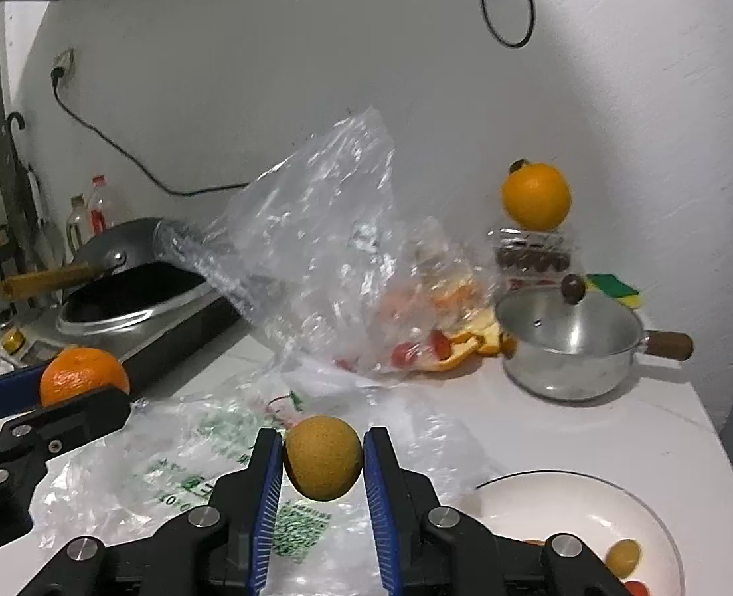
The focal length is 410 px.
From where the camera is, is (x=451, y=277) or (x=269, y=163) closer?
(x=451, y=277)

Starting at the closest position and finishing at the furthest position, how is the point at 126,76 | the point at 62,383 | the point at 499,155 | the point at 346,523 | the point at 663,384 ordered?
the point at 62,383 → the point at 346,523 → the point at 663,384 → the point at 499,155 → the point at 126,76

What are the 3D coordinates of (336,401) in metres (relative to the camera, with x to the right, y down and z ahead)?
(-0.025, 0.089, 0.344)

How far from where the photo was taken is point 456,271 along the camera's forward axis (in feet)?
1.69

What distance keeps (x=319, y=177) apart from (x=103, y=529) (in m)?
0.39

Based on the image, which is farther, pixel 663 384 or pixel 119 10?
pixel 119 10

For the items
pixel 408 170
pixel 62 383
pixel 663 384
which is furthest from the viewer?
pixel 408 170

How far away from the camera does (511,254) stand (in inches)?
21.72

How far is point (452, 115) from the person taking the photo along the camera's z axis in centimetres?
59.4

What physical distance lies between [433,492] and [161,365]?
1.499 feet

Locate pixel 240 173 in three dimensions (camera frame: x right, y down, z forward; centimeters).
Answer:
(-23.4, -24.1, 72.7)

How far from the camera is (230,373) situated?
479 mm

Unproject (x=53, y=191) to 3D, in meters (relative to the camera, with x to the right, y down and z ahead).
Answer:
(-0.868, -0.328, 0.879)

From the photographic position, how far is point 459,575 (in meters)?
0.06

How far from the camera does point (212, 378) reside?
47.2 centimetres

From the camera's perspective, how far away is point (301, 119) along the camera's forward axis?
662 mm

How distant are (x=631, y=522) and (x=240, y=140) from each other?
785 mm

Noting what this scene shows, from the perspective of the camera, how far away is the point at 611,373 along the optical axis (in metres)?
0.34

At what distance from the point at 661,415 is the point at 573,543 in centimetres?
37.3

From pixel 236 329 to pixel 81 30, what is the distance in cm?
89.5

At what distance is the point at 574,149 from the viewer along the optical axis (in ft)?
1.83

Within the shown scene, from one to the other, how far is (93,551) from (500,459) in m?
0.32

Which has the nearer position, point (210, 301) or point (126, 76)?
point (210, 301)
